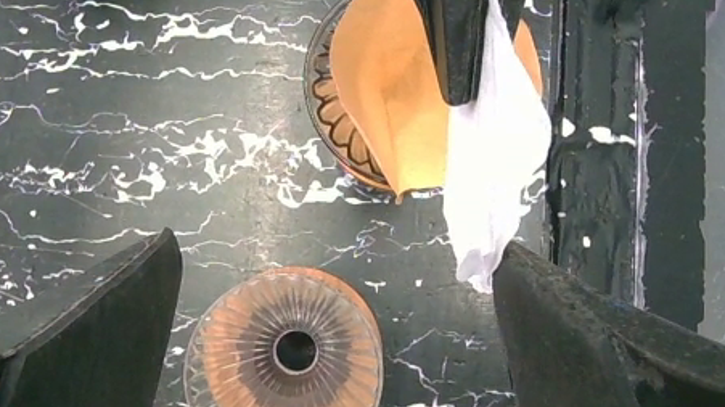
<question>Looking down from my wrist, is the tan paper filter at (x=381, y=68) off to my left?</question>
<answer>nope</answer>
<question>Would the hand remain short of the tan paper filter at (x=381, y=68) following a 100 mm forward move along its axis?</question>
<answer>yep</answer>
